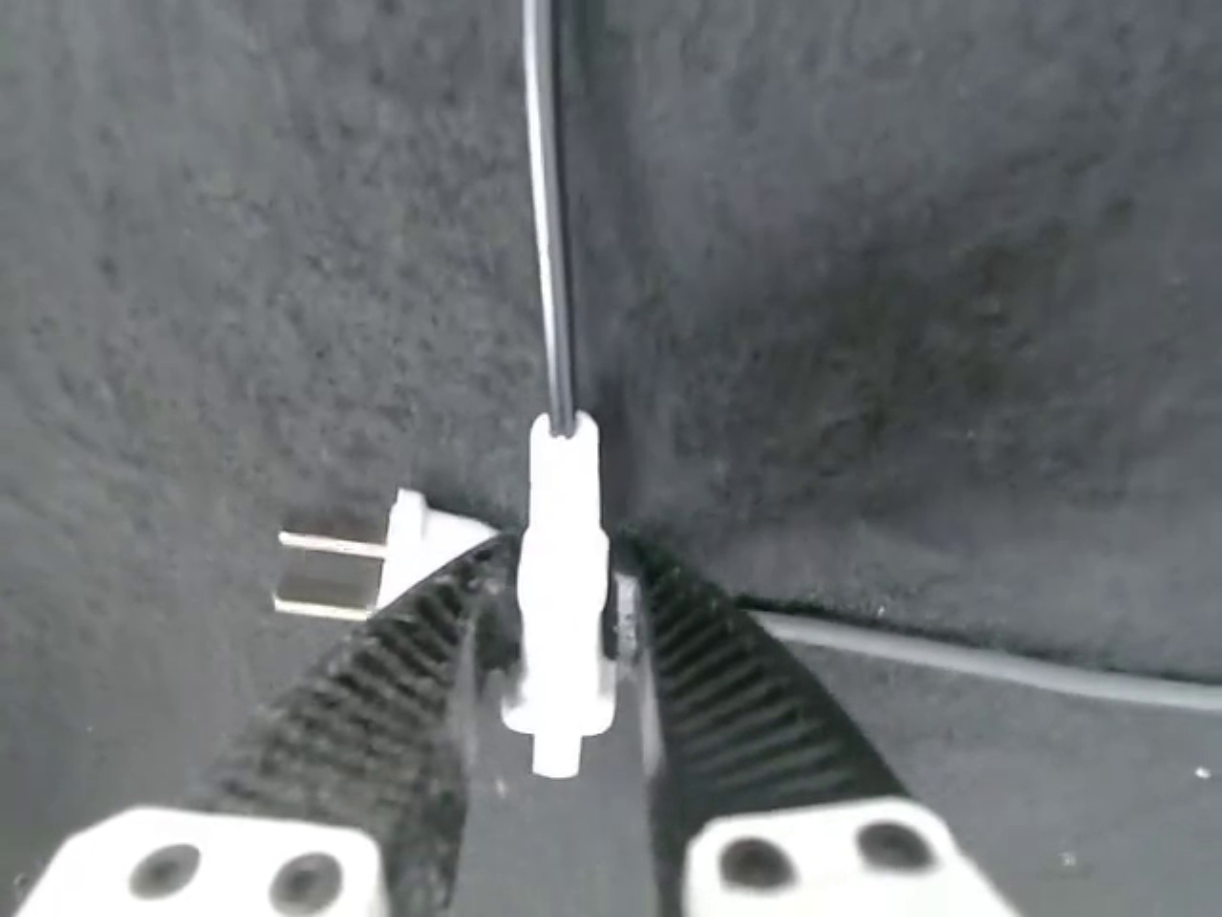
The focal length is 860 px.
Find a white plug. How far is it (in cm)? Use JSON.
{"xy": [562, 702], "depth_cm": 12.1}
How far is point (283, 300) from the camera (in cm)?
10.4
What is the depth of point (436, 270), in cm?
10.1
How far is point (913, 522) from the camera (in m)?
0.123
